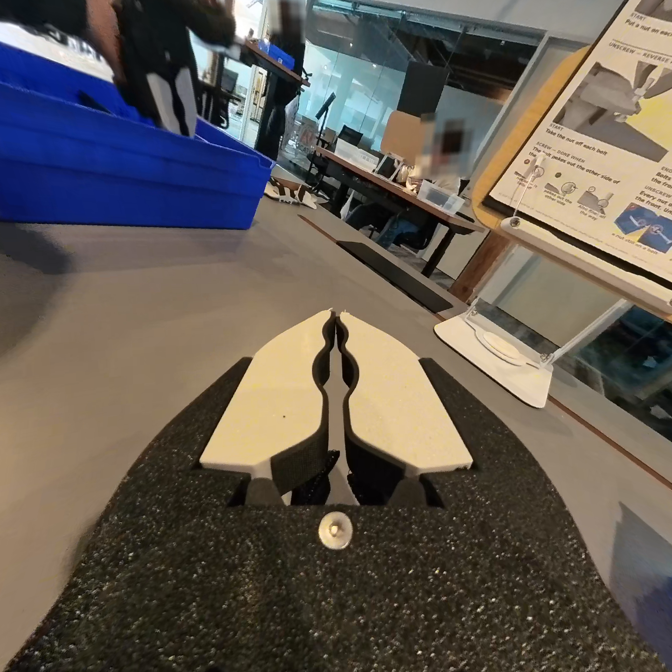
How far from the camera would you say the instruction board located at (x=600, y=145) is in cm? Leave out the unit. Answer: 34.4
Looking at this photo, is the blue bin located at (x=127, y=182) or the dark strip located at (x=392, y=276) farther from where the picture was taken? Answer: dark strip
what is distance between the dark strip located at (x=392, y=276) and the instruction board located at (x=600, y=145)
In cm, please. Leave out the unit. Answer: 31.5
